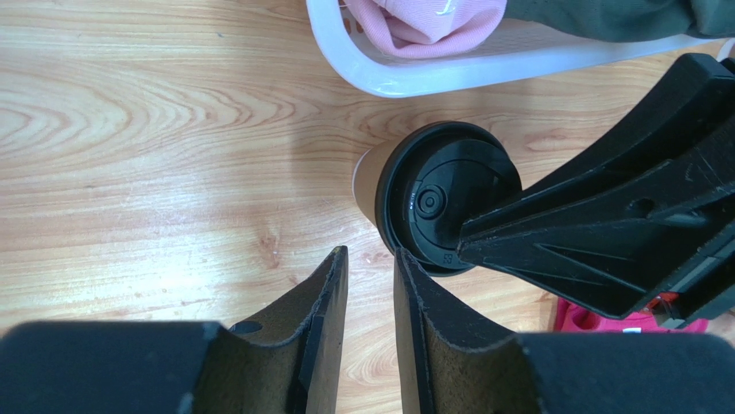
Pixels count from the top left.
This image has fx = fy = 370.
From the camera, how far is the wooden table at column 130, row 129?
Answer:
roughly 227 millimeters
Estimate how far from the lens the black-lidded tan paper cup at column 441, row 196 is.
Answer:
roughly 197 millimeters
How long would a straight line from the spot at pixel column 465, row 62 to the wooden table at column 130, row 129 be?
Answer:
roughly 201 millimeters
What's the camera depth reading for the spot at pixel column 395, row 83?
Answer:
roughly 172 millimeters
Tell me: the spot at pixel column 438, row 43 or the spot at pixel column 73, row 294, which is nearer the camera?
Answer:
the spot at pixel column 438, row 43
Which of these is closer to the viewer: the spot at pixel column 681, row 184 or the spot at pixel column 465, row 62?
Answer:
the spot at pixel column 681, row 184
